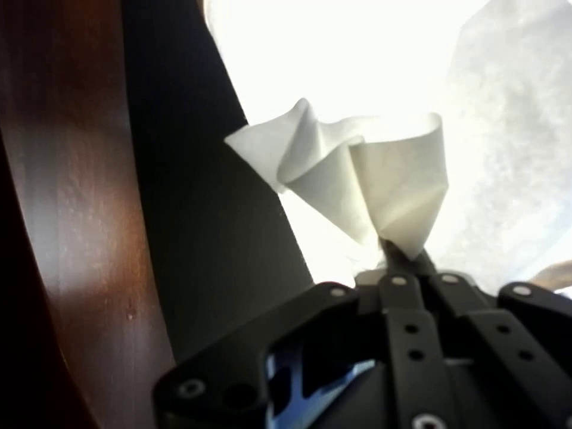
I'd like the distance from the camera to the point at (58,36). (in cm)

Roughly 31.2 cm from the viewpoint.

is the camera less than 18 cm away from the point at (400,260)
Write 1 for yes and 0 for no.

1

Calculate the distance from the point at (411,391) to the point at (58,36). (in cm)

That's roughly 33.3 cm.

